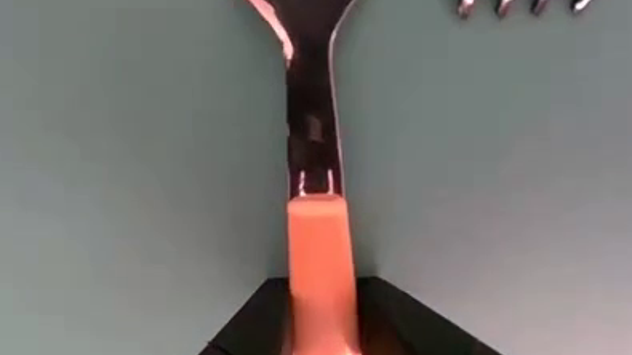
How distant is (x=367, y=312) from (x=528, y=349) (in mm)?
49

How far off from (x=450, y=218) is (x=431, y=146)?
0.02 meters

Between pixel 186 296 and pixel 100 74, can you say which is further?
pixel 186 296

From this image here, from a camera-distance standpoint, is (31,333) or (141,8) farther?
(31,333)

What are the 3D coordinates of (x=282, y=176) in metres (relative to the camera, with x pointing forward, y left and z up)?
(0.095, 0.006, 0.000)

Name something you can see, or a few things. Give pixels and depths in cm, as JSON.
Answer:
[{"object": "orange-handled spoon", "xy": [312, 171], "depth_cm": 9.4}]

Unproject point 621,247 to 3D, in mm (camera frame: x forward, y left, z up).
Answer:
(106, -59, -14)

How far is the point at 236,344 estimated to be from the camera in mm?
71

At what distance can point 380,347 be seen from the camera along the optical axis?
85 millimetres

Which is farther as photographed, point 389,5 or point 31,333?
point 31,333

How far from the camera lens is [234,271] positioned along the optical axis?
0.339 ft

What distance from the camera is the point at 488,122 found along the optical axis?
3.60 inches

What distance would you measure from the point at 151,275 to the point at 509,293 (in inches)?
2.91

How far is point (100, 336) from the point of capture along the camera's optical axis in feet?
0.36

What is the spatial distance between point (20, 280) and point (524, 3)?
4.15 inches

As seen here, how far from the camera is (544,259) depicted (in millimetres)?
106

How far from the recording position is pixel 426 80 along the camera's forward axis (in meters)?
0.09

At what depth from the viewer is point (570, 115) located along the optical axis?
92 mm
